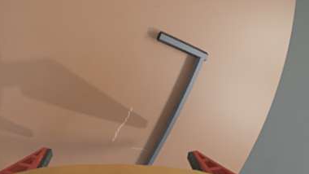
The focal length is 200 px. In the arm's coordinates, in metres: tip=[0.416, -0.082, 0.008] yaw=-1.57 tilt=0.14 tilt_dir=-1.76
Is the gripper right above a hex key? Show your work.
Hex key: pixel (185, 90)
Where the gripper would land: (116, 141)
Gap right in the image ≈ 0.035 m
Gap up in the image ≈ 0.031 m
Image right, in the arm's axes = (cos(yaw), sin(yaw)) = (cos(-1.57), sin(-1.57)) = (0.001, -1.000)
Image up, in the arm's axes = (-sin(yaw), cos(yaw)) = (1.000, 0.001)
Move = gap right × image right + gap up × image up = 0.035 × (0.001, -1.000) + 0.031 × (1.000, 0.001) = (0.031, -0.035) m
New position = tip + move = (0.416, -0.082) + (0.031, -0.035) = (0.447, -0.117) m
Distance to move = √(0.031² + (-0.035)²) = 0.047 m
Lined up (within 0.02 m)? 0.047 ≥ 0.02, so no
